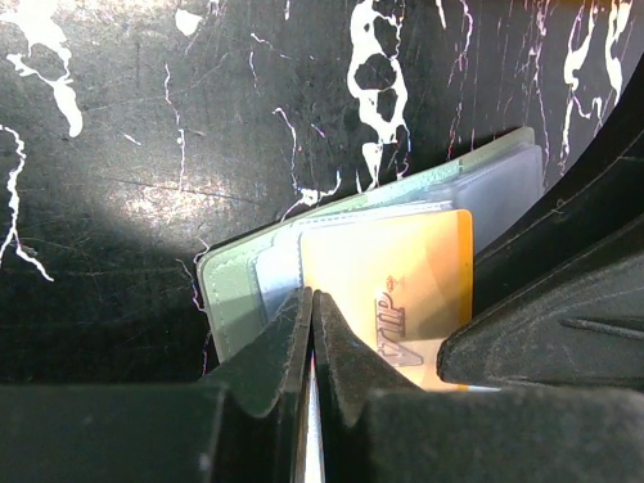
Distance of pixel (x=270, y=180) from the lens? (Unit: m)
Close to 0.139 meters.
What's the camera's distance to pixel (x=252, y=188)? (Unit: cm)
The camera is 13.5 centimeters from pixel (x=252, y=188).
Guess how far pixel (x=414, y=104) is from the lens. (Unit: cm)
That's 16.8 centimeters.
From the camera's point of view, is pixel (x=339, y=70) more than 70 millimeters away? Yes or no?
yes
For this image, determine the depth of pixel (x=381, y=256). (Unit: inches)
Roughly 5.9 inches.
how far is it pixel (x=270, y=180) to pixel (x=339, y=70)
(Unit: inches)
It's about 1.5 inches.
